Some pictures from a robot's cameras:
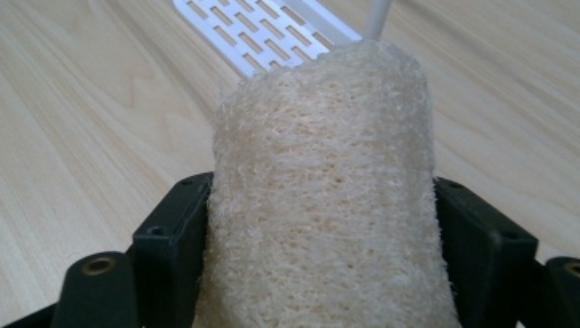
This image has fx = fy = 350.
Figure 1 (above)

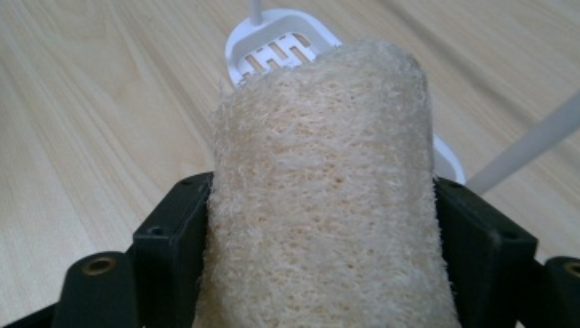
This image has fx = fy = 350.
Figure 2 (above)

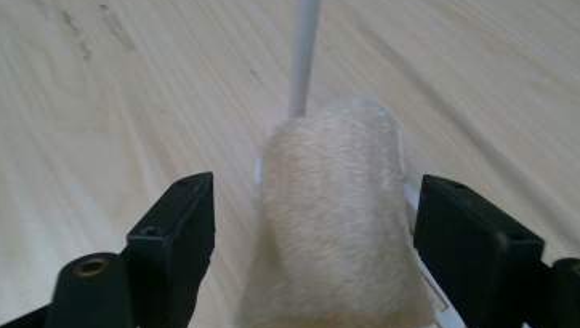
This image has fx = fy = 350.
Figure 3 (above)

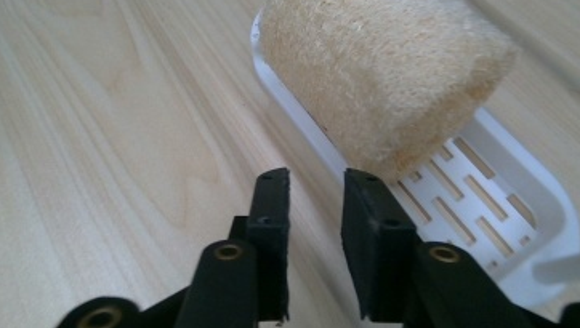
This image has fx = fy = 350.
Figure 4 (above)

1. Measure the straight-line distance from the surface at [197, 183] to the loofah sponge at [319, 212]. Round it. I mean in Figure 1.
It comes to 0.04 m.
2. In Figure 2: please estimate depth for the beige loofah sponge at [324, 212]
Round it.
Close to 0.07 m.
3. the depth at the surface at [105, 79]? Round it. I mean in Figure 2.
Estimated at 0.22 m.
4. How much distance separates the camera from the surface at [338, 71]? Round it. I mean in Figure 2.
Maybe 0.08 m.
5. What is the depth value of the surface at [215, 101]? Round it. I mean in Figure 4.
Close to 0.17 m.
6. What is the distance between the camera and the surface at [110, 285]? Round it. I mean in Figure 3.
About 0.06 m.
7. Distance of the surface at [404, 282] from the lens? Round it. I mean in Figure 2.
Approximately 0.06 m.
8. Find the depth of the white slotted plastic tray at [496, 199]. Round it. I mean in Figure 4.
I'd estimate 0.15 m.
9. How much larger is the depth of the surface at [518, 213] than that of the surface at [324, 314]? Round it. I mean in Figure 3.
The surface at [518, 213] is farther by 0.07 m.
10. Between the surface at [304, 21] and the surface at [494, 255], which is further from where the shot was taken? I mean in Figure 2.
I'd go with the surface at [304, 21].
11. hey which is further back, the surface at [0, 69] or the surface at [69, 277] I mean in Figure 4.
It's the surface at [0, 69].
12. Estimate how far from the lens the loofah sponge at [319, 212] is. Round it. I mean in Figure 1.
It's 0.07 m away.
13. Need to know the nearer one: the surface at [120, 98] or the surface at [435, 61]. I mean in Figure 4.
It's the surface at [435, 61].
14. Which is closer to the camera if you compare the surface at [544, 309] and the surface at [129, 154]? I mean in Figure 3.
The surface at [544, 309], it seems.
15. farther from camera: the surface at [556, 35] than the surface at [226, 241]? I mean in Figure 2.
yep
